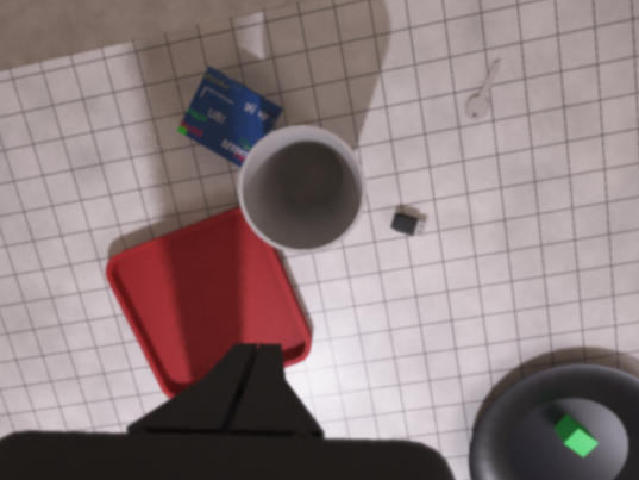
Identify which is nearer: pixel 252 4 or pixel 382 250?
pixel 382 250

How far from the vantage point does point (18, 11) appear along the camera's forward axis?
109.3 cm

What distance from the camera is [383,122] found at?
0.427m

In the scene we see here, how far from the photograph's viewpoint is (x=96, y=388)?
19.97 inches

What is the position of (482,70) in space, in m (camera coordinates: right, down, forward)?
(0.143, -0.149, 0.413)

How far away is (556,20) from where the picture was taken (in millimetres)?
400

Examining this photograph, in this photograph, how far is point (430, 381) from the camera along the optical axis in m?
0.485

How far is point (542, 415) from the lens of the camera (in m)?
0.482

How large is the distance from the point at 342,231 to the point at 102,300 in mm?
285

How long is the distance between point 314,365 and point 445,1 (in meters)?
0.362

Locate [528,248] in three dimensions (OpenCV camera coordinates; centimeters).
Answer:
(19.8, 0.8, 44.7)

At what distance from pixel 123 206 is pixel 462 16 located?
0.358 m

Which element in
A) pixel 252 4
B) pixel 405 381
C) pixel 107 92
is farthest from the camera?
pixel 252 4

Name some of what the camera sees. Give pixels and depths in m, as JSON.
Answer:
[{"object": "cup", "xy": [302, 189], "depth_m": 0.441}, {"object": "block", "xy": [575, 435], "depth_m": 0.459}, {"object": "box", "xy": [227, 117], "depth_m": 0.404}, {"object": "tray", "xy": [206, 298], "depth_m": 0.473}, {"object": "key", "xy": [480, 101], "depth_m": 0.416}, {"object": "plate", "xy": [556, 475], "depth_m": 0.497}]

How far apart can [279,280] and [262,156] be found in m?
0.150

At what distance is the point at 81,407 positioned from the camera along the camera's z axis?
0.514 metres

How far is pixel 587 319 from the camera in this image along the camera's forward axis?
46.1 cm
